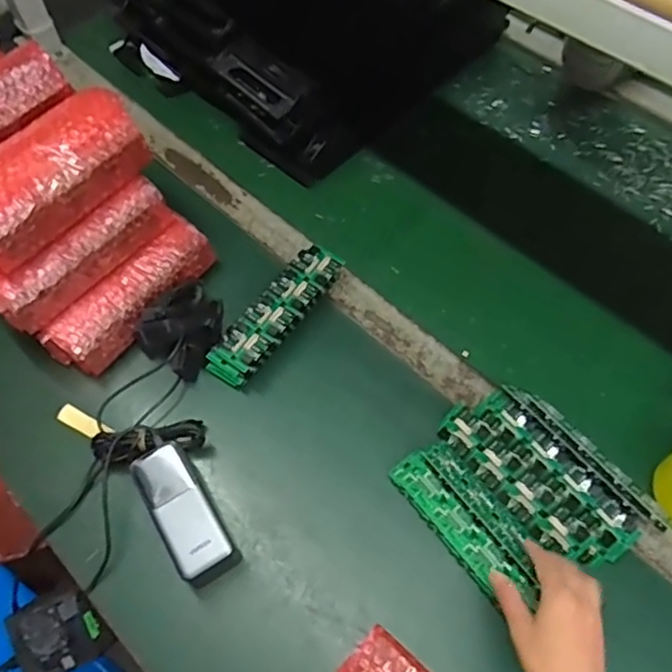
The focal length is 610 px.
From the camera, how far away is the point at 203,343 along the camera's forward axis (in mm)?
680

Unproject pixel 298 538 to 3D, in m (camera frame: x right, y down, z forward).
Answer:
(-0.038, 0.203, 0.618)

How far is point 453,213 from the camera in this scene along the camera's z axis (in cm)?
83.0

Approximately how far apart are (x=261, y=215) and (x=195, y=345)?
23.0cm

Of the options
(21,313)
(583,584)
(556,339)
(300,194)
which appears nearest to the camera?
(583,584)

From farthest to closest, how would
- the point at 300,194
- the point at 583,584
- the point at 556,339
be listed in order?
the point at 300,194, the point at 556,339, the point at 583,584

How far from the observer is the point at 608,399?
2.290 feet

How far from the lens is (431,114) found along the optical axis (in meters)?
0.911

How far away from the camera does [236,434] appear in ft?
2.274

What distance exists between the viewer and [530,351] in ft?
2.382

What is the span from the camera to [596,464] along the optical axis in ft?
2.012

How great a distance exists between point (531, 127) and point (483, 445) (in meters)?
0.520

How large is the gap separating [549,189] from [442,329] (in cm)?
27.5

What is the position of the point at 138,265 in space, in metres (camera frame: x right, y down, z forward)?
(-0.225, -0.081, 0.700)

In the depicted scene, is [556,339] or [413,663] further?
[556,339]

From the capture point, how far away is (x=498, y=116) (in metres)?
0.919

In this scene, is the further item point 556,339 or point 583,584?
point 556,339

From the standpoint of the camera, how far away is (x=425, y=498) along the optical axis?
2.017 ft

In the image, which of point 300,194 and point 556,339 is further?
point 300,194

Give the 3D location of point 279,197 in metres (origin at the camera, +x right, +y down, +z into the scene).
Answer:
(-0.077, -0.190, 0.846)

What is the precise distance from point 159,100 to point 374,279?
47.4 centimetres

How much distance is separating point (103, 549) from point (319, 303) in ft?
1.156

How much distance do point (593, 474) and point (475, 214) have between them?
0.380 m
